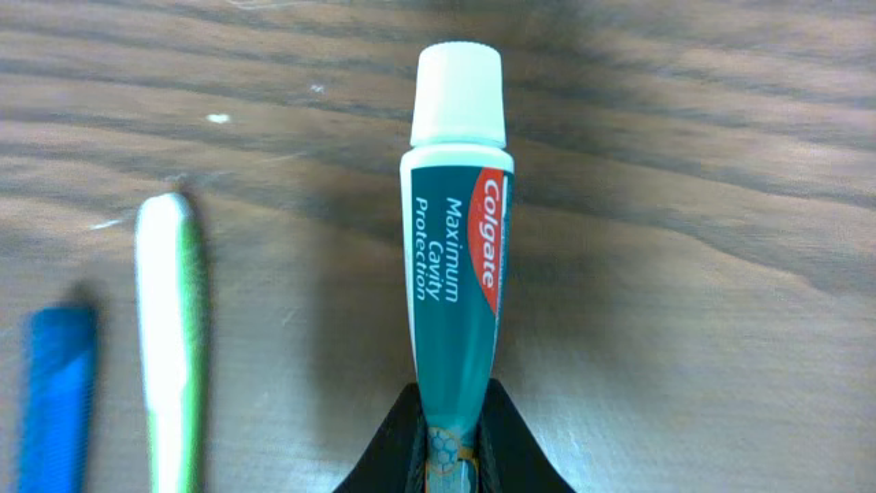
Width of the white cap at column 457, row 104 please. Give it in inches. 0.6
